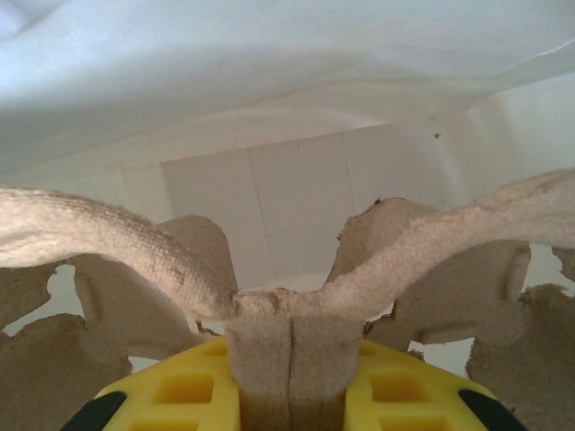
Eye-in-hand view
Relative to the camera, the brown cardboard cup carrier located at 104,238 sits at a depth of 5.6 cm.
The camera depth at the surface at 550,238 is 6.7 cm.
The distance of the surface at 64,41 from the brown cardboard cup carrier located at 104,238 is about 28.0 cm.
